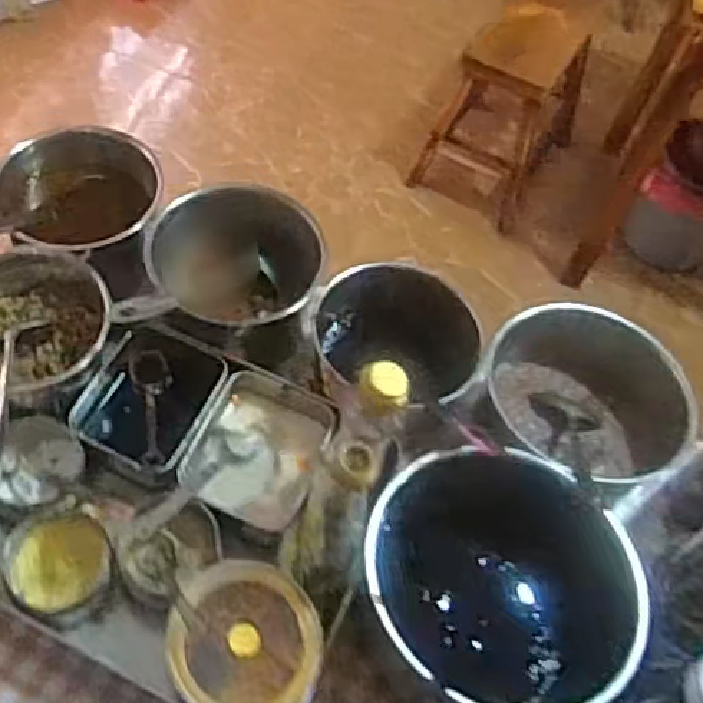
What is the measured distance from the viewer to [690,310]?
1.790 m

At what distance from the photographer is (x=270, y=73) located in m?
2.173

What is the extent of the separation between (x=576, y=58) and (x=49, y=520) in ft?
5.008

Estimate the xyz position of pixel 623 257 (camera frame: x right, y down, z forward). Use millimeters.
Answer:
(556, -205, 1836)

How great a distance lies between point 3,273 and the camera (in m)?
0.789

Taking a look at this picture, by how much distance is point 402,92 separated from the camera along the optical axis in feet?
7.273

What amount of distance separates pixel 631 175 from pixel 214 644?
141.5cm

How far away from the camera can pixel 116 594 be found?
0.689m

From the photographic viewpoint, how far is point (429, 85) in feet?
7.512

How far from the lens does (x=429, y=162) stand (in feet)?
6.252

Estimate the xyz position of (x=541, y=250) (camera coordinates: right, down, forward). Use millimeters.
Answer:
(409, -231, 1910)

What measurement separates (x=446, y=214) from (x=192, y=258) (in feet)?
4.072

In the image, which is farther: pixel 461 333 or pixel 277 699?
pixel 461 333

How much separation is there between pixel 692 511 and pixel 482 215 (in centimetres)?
121.9

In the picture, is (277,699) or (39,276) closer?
(277,699)

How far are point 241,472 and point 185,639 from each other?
0.164m

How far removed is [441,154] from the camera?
1.903 metres

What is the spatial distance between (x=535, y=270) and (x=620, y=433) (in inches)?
44.58

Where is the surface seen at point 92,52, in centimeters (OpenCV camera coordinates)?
(-66.8, -77.5, 201.5)

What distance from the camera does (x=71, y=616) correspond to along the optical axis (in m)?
0.671
